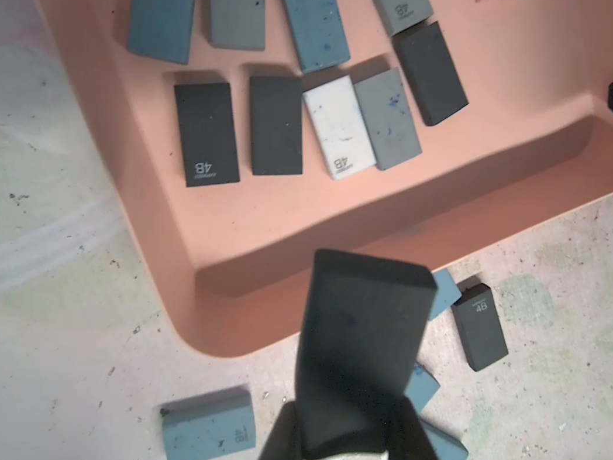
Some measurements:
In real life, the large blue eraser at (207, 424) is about 4.6 cm long.
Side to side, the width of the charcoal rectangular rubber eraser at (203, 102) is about 2.4 cm.
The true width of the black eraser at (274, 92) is 2.4 cm.
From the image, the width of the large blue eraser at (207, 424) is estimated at 3.1 cm.
